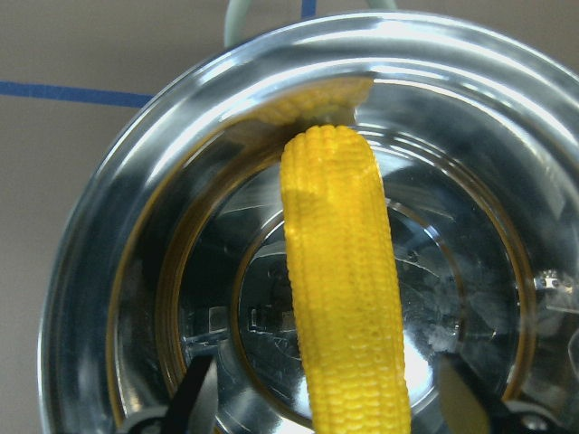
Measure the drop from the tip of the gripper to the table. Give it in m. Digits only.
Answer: 0.113
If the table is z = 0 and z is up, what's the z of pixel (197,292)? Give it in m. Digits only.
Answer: 0.049
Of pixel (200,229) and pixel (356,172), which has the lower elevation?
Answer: pixel (200,229)
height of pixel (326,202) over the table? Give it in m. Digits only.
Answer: 0.096
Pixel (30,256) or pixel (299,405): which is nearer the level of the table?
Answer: pixel (30,256)
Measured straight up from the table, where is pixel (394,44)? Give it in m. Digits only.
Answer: 0.129
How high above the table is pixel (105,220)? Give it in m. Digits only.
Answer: 0.126
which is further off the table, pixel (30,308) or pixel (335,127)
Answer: pixel (335,127)
